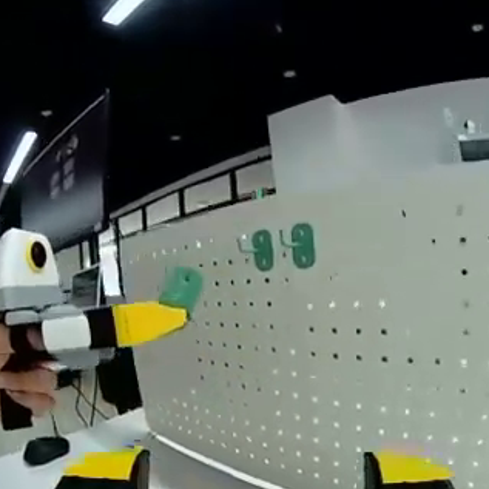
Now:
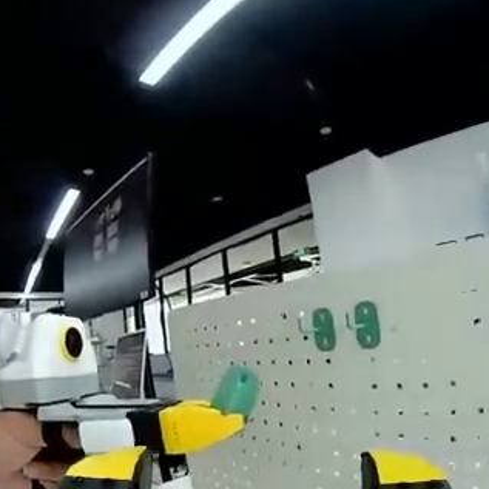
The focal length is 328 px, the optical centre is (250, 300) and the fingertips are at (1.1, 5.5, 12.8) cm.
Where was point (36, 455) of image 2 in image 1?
[4, 364]
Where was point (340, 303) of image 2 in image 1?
[278, 224]
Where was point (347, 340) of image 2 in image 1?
[284, 260]
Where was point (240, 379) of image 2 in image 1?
[185, 278]
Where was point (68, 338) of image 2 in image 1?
[33, 251]
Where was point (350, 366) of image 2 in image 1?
[287, 285]
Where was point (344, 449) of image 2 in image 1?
[282, 367]
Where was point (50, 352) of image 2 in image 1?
[17, 264]
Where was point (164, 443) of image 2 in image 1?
[116, 336]
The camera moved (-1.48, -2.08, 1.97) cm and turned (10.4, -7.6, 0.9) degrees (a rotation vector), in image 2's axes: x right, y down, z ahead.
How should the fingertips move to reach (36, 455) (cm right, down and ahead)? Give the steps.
Match in image 1: (4, 364)
Lens distortion: too large to triangulate
Depth ≈ 17.6 cm
Right of the camera ≈ -15.2 cm
Down from the camera ≈ 11.0 cm
Offset = (right, down, depth) - fingertips = (-15.2, 11.0, 17.6) - (1.1, 5.5, 12.8) = (-16.3, 5.5, 4.8) cm
If I closed now, would that point be between the fingertips? no
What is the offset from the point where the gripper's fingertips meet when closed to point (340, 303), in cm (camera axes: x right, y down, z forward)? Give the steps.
Match in image 1: (278, 224)
Lens distortion: too large to triangulate
Depth ≈ 31.6 cm
Right of the camera ≈ 8.8 cm
Down from the camera ≈ 0.2 cm
Offset = (right, down, depth) - fingertips = (8.8, 0.2, 31.6) - (1.1, 5.5, 12.8) = (7.7, -5.3, 18.8) cm
If I closed now, would that point be between the fingertips? no
